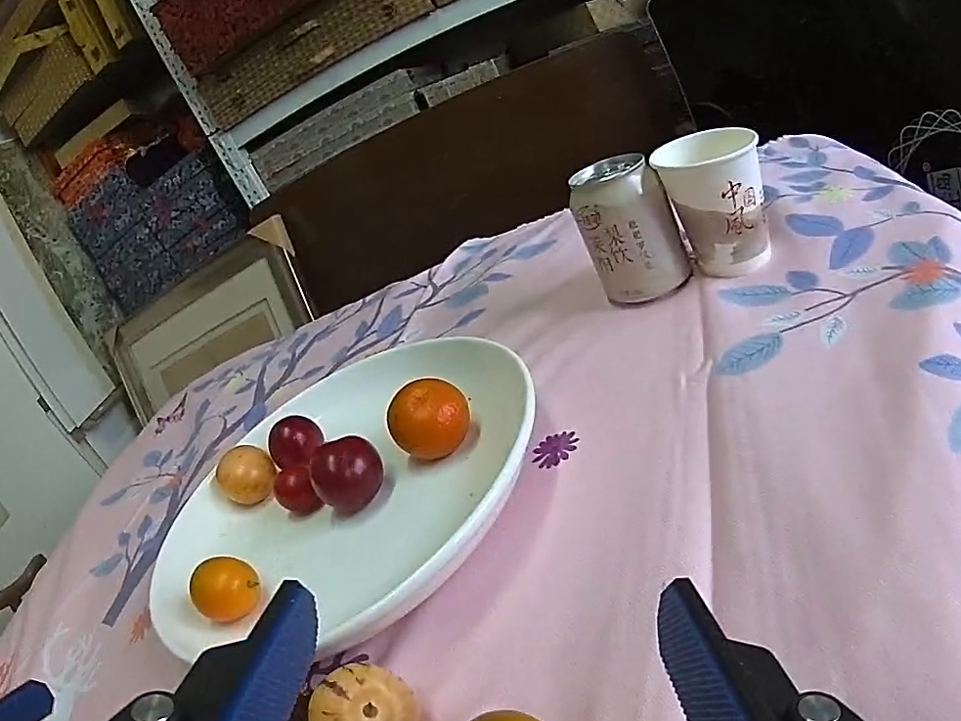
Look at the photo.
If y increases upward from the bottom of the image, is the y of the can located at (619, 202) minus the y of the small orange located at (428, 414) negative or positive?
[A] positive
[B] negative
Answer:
A
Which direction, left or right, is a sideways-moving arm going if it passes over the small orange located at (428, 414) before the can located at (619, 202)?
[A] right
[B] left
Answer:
A
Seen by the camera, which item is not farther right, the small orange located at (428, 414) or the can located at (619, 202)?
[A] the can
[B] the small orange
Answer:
B
